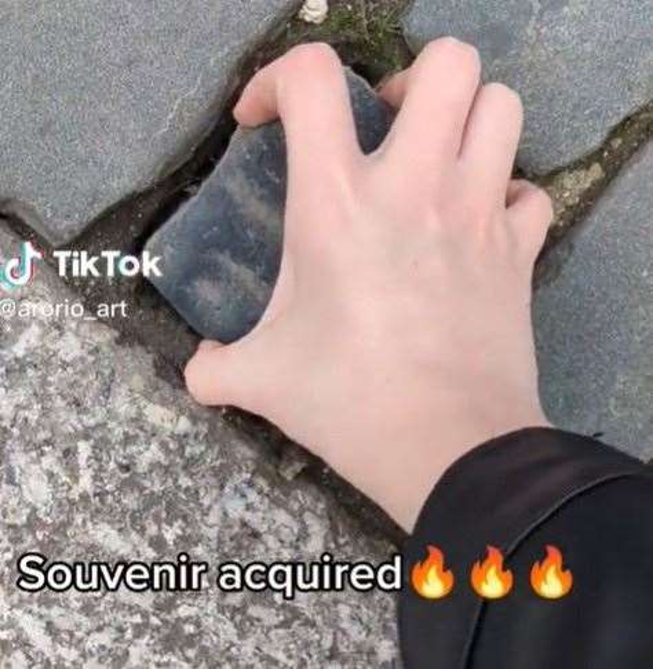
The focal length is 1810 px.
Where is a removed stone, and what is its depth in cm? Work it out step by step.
Pixel: (240, 226)
Edge pixels: (179, 312), (353, 75)
Span in pixels = √((353 - 179)² + (312 - 75)²) = 294 px
Physical span ≈ 9.5 cm
Distance from the camera = focal length · physical span / span in pixels = 1810 · 9.5 / 294 = 58.5 cm
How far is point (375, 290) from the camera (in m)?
0.538
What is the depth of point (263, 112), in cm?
57.3
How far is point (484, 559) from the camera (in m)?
0.474
